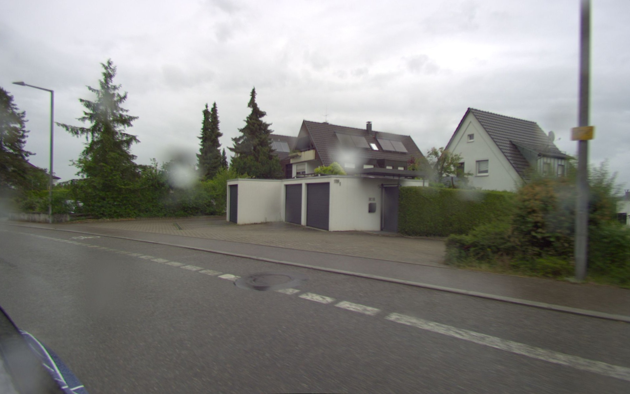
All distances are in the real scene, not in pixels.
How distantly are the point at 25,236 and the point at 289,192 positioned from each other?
1229 centimetres

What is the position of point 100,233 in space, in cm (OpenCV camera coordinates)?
(-925, 160, 1445)

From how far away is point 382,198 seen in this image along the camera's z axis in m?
15.5

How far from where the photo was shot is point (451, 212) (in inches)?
583

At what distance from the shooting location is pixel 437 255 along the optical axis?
937 centimetres

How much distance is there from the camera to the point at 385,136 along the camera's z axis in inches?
1668

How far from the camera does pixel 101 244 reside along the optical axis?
1097cm

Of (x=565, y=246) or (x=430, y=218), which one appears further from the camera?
(x=430, y=218)

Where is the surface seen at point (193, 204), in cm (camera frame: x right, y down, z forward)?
(-836, 57, 2352)

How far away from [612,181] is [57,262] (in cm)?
1146

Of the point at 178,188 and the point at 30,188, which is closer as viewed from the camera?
the point at 178,188

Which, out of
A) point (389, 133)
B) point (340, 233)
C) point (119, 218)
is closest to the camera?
point (340, 233)

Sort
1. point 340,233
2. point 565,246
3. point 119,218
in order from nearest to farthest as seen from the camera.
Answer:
point 565,246, point 340,233, point 119,218

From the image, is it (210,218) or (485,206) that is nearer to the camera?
(485,206)

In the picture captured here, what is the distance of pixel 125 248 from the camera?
33.1ft

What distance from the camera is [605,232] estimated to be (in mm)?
5277

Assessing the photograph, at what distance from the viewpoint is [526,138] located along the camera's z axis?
1047 inches

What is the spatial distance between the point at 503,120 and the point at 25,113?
48918mm

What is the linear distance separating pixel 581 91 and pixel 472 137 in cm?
2270

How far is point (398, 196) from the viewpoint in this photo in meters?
14.6

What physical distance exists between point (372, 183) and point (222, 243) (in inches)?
310

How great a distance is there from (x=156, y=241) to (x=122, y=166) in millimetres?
12524

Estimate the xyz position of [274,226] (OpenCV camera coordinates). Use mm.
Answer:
(-1923, 1570, 17559)
